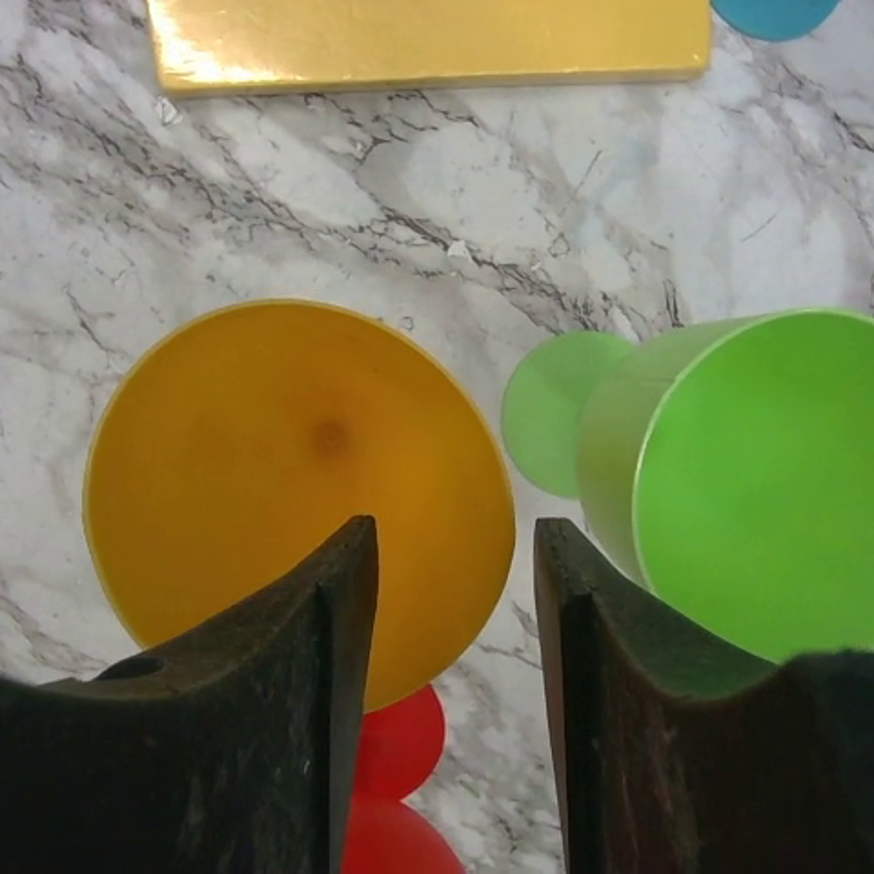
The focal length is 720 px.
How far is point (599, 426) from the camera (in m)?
0.184
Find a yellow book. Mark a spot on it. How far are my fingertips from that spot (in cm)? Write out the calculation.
Where the fingertips would meet: at (456, 528), depth ≈ 14.9 cm
Yellow book: at (217, 46), depth ≈ 26.1 cm
Forward = object depth − fingertip depth = 26.1 − 14.9 = 11.2 cm
Right of the fingertips ≈ -9.3 cm
Down from the fingertips ≈ -16.3 cm
Total distance = √(forward² + right² + down²) = √(11.2² + (-9.3)² + (-16.3)²) = 21.9 cm
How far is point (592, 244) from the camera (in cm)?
30.8
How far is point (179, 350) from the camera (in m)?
0.135
